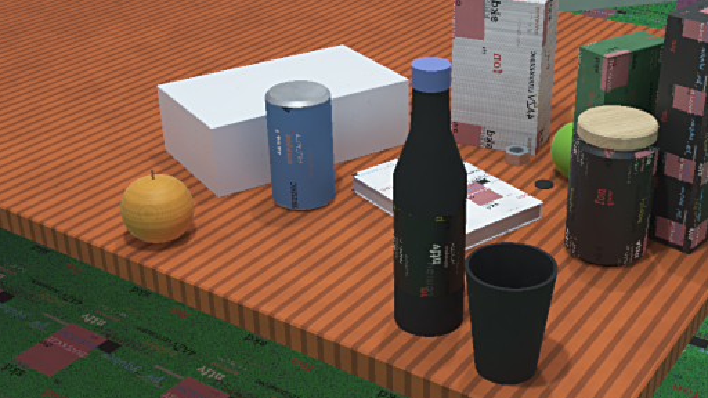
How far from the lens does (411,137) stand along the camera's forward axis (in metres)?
0.773

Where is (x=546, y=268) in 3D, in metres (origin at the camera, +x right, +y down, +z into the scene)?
(0.149, 0.054, 0.765)

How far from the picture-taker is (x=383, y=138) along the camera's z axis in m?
1.156

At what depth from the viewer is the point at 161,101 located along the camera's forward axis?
114.3cm

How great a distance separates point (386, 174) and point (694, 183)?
12.69 inches

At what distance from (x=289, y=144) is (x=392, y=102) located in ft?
0.615

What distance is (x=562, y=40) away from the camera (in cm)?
149.2

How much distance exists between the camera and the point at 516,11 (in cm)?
107.1

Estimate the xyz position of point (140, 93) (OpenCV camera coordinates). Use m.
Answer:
(-0.281, -0.139, 1.339)

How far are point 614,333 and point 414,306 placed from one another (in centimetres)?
17.2

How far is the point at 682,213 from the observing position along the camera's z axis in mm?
927

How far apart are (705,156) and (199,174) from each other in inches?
20.87

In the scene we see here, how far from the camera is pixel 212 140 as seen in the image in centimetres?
103.7

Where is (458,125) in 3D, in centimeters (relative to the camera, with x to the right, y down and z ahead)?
(12.2, -8.7, 116.3)

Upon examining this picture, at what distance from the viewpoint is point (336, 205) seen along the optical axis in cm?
104.7

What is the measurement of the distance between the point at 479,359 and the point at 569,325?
0.356ft

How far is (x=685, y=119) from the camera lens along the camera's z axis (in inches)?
35.04
